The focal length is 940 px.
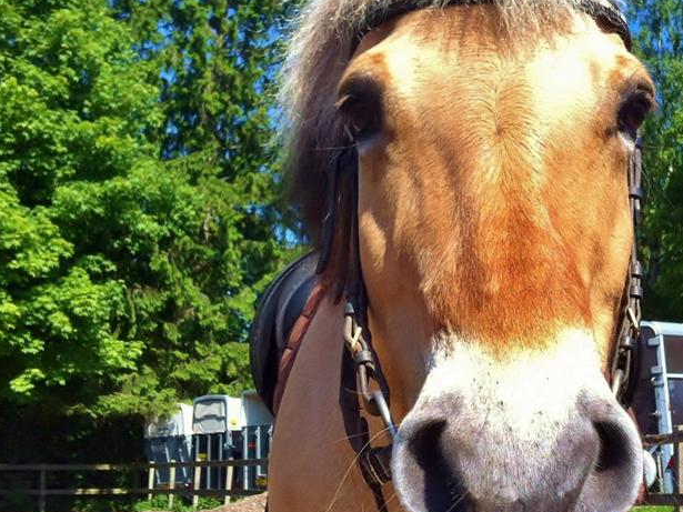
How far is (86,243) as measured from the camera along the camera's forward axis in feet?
72.0

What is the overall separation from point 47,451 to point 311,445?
83.5 feet

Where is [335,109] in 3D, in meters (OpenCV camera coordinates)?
(-0.01, -0.32, 2.12)

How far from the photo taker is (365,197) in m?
1.93

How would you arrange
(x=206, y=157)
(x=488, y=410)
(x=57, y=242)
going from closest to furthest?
1. (x=488, y=410)
2. (x=57, y=242)
3. (x=206, y=157)

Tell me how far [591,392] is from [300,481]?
4.42ft

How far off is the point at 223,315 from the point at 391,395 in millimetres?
24334

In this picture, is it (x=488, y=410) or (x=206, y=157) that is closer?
(x=488, y=410)

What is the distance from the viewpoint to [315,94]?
91.9 inches

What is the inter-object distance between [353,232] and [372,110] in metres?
0.30

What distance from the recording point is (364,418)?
82.8 inches

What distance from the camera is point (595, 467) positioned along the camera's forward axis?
58.8 inches

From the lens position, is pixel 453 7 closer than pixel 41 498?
Yes

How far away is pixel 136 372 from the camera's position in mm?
23869

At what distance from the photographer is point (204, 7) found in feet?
92.2

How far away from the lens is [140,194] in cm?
2168

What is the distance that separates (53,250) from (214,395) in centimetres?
646

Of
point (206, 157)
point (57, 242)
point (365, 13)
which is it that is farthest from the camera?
point (206, 157)

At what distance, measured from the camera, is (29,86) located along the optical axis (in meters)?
20.9

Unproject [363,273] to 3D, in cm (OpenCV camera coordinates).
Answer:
(5, 4, 195)

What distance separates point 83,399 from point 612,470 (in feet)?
75.5

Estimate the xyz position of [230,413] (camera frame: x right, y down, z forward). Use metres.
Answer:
(-2.82, 4.05, 24.36)

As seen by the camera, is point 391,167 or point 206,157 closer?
point 391,167
